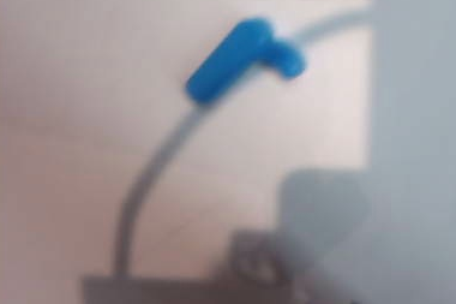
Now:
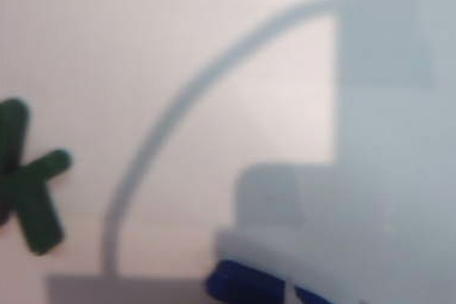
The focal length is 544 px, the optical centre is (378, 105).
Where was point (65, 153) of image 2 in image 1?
out of view
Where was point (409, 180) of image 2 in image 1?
out of view
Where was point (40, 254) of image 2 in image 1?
out of view
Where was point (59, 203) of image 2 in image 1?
out of view
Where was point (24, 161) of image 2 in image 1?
out of view
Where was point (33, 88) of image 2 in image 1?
out of view
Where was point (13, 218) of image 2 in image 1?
out of view
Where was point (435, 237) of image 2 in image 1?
out of view
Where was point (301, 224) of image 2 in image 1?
out of view
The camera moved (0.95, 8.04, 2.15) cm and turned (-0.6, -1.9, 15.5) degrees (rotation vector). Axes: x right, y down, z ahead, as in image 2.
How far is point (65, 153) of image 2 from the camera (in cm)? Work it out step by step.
Match in image 1: out of view, so can't triangulate
Depth ≈ 12.1 cm
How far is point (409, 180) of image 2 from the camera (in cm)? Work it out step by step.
Match in image 1: out of view, so can't triangulate
Depth ≈ 12.1 cm
